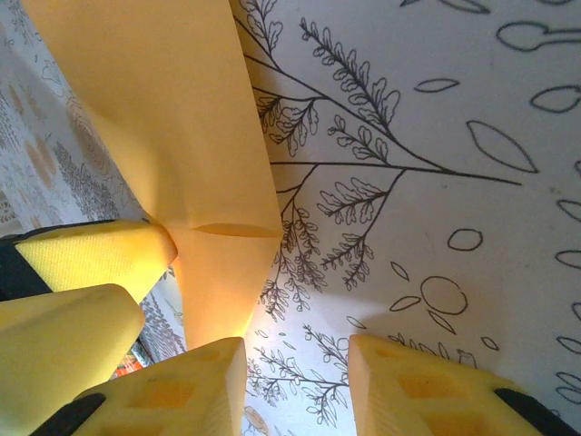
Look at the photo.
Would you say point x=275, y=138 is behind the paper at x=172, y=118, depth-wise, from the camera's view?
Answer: no
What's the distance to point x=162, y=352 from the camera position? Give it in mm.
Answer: 255 mm
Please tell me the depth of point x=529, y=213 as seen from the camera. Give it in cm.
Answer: 5.2 cm
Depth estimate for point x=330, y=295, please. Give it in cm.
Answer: 9.3 cm
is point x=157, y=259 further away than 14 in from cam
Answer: no
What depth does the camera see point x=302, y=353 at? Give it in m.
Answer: 0.116 m
